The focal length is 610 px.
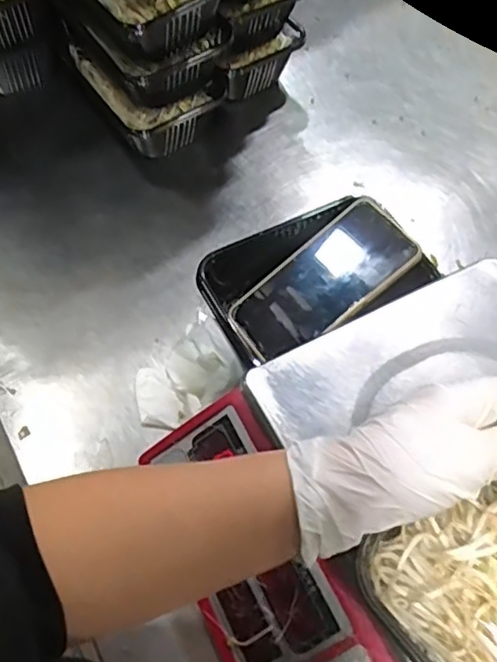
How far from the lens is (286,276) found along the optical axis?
537mm

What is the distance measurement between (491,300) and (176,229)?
0.977ft

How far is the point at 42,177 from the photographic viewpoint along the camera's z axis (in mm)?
631

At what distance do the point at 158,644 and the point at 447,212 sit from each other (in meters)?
0.47

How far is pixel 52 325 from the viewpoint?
0.55 m

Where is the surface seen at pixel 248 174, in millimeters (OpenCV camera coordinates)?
(0, -167, 640)

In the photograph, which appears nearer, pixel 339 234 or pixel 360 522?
pixel 360 522

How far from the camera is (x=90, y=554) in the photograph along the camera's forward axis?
0.29m

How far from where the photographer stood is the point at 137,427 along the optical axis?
0.51 metres

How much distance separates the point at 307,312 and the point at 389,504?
0.26 meters

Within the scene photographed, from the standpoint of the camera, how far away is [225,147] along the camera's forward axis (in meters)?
0.66

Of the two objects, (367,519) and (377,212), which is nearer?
(367,519)

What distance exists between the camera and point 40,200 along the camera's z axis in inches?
24.41

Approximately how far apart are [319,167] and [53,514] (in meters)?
0.48

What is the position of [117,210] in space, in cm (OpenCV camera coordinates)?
(-13.5, -12.4, 61.1)

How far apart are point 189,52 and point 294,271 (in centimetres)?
22.9

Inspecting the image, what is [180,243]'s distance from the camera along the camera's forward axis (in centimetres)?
59.2

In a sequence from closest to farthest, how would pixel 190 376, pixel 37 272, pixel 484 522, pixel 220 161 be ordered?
pixel 484 522
pixel 190 376
pixel 37 272
pixel 220 161

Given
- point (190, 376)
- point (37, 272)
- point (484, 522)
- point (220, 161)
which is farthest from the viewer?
point (220, 161)

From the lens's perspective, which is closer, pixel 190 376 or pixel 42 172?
pixel 190 376

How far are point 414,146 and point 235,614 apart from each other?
0.51 m

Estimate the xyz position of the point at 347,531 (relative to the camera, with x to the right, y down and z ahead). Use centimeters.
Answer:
(4.3, 8.9, 28.3)

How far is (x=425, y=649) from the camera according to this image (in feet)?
1.00
